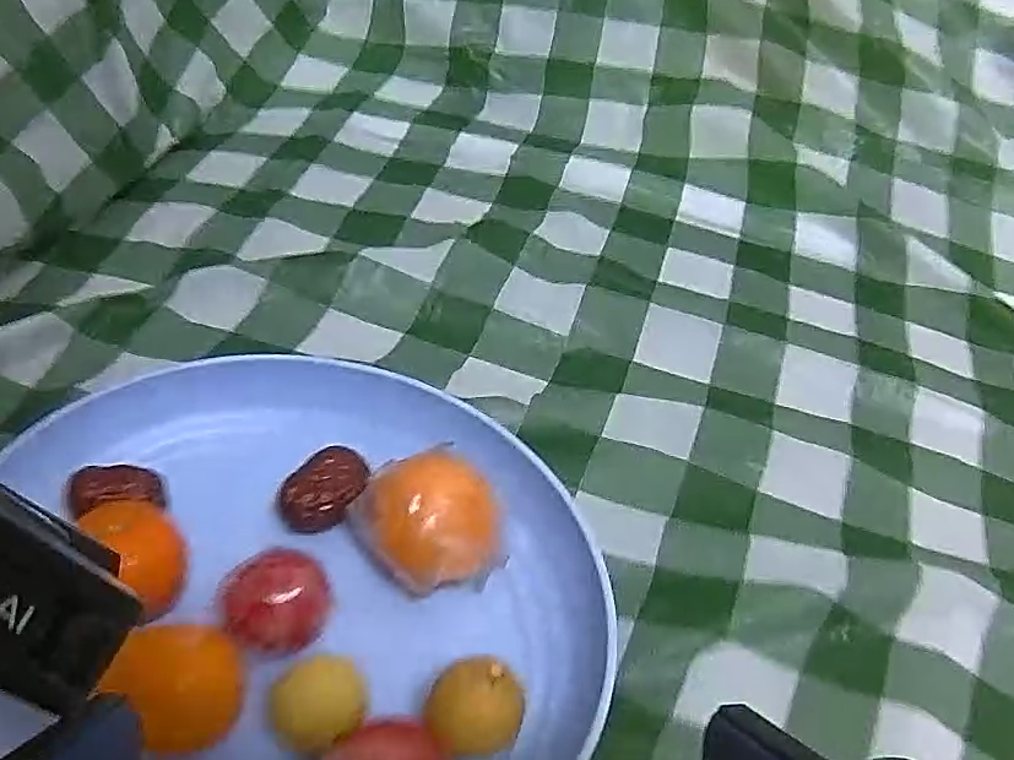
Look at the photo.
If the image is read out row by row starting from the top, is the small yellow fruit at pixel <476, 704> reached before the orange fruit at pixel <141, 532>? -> no
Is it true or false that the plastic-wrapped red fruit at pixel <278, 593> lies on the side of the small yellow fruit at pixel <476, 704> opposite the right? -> true
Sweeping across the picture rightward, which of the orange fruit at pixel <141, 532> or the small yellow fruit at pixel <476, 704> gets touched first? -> the orange fruit
